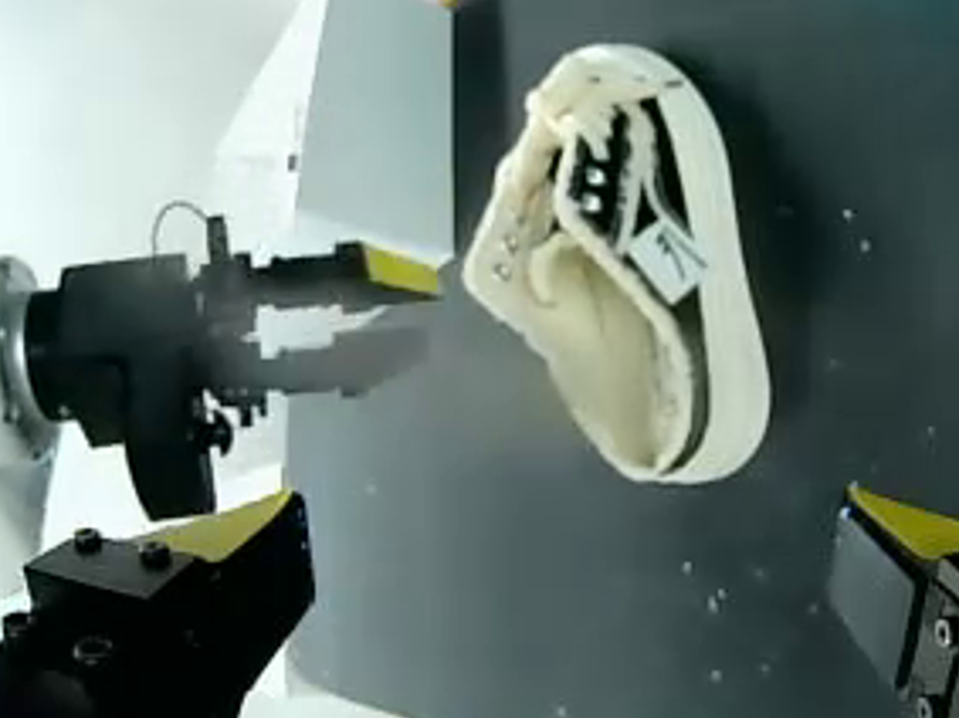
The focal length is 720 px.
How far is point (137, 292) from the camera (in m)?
0.27
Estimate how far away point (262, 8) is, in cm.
195.2
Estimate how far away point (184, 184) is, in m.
1.65
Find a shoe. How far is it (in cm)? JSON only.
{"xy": [608, 262], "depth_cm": 30.0}
